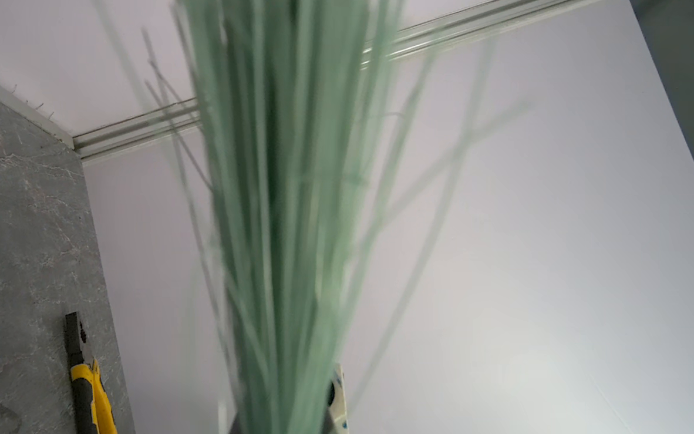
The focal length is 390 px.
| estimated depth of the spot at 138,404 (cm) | 53.2 |
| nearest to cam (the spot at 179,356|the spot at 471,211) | spot at 179,356 |
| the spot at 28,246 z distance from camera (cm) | 35.0 |
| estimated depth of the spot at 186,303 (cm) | 57.0 |
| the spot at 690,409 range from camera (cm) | 69.7 |
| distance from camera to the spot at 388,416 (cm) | 61.8 |
